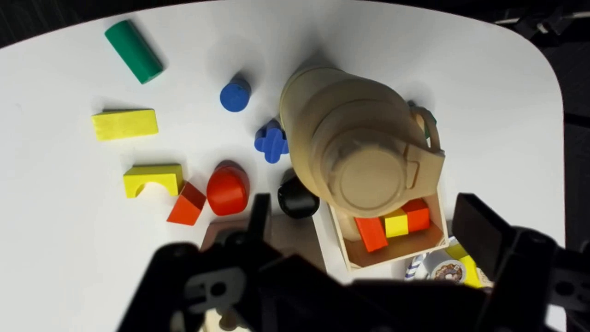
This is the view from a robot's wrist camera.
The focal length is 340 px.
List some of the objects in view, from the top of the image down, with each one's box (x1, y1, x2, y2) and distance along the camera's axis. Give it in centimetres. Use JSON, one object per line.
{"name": "green cylinder block", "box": [105, 20, 164, 84], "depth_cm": 36.0}
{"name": "beige thermos jug", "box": [279, 68, 444, 217], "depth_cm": 17.1}
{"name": "yellow rectangular block", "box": [92, 109, 158, 141], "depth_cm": 40.2}
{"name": "blue cross-shaped block", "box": [254, 119, 289, 164], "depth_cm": 39.0}
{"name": "yellow arch block", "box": [123, 165, 183, 198], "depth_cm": 41.4}
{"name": "red block", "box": [206, 166, 249, 216], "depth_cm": 40.4}
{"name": "red block", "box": [167, 182, 206, 225], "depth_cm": 41.6}
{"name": "wooden box", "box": [330, 193, 449, 271], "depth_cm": 45.1}
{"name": "red block", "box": [401, 199, 430, 232], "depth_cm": 44.9}
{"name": "yellow rectangular block", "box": [383, 209, 409, 237], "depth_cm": 45.0}
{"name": "red block", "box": [354, 217, 388, 252], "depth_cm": 43.1}

